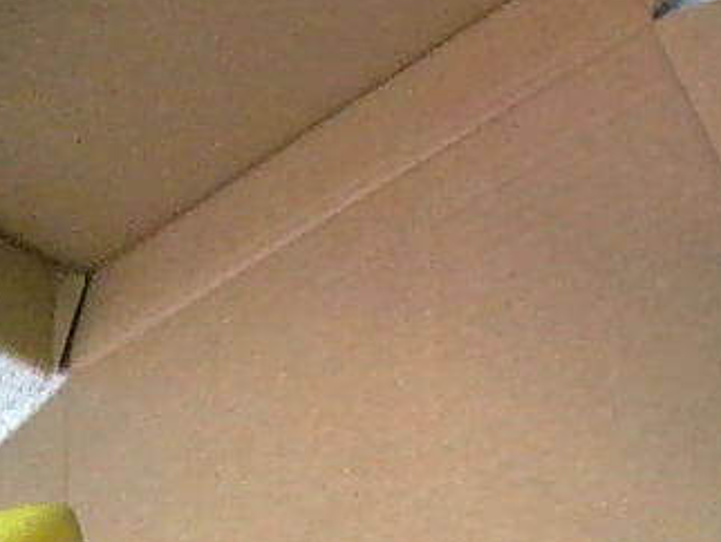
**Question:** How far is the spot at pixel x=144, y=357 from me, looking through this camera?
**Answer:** about 36.2 cm

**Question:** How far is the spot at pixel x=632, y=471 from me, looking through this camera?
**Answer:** about 21.8 cm

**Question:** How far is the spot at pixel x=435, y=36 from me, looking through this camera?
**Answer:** about 32.1 cm

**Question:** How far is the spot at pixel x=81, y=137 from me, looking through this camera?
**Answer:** about 35.0 cm

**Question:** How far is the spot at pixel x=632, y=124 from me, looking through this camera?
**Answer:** about 25.7 cm

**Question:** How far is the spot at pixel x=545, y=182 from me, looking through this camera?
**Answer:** about 27.0 cm

